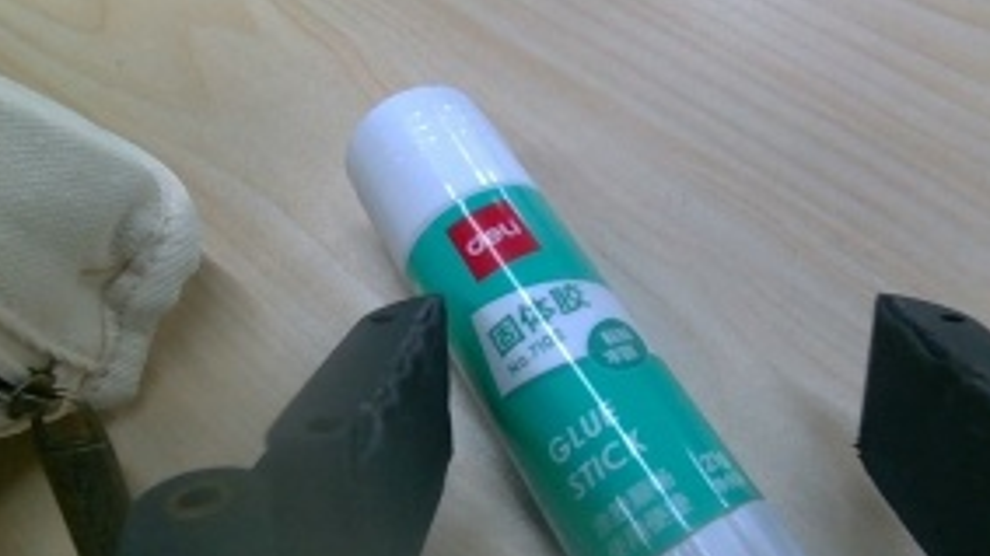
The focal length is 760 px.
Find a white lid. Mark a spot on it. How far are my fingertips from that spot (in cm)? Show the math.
Where the fingertips would meet: at (653, 348), depth ≈ 11.2 cm
White lid: at (428, 155), depth ≈ 11.9 cm
Ahead = object depth − fingertip depth = 11.9 − 11.2 = 0.7 cm
Right of the fingertips ≈ -3.5 cm
Down from the fingertips ≈ -3.0 cm
Total distance = √(ahead² + right² + down²) = √(0.7² + (-3.5)² + (-3.0)²) = 4.7 cm
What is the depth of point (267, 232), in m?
0.141
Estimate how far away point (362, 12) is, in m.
0.170
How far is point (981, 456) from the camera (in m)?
0.073
